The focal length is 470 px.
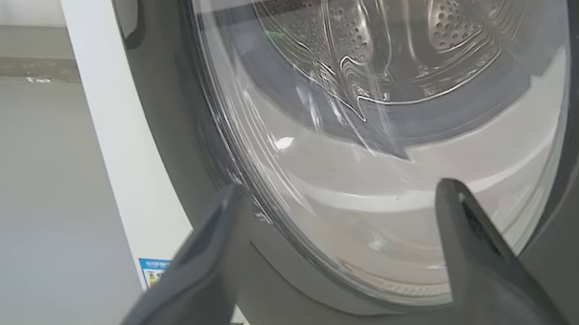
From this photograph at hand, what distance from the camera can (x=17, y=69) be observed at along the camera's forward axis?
1.274m

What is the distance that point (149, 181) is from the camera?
1.644 feet

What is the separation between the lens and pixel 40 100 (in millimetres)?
1189

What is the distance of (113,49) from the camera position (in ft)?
1.385

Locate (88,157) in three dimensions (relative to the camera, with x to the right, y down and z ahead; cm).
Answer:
(-38.1, -1.2, 97.0)

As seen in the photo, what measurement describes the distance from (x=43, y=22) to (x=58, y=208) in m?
0.710

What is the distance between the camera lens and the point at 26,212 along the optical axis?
85.0 centimetres

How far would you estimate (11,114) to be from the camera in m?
1.139

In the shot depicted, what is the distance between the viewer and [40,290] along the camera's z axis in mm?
707

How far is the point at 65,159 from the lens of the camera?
3.192 ft

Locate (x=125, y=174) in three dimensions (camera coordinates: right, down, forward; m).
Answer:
(-0.162, 0.010, 0.501)

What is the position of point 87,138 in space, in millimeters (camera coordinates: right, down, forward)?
(-407, -52, 1027)

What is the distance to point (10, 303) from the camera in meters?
0.692
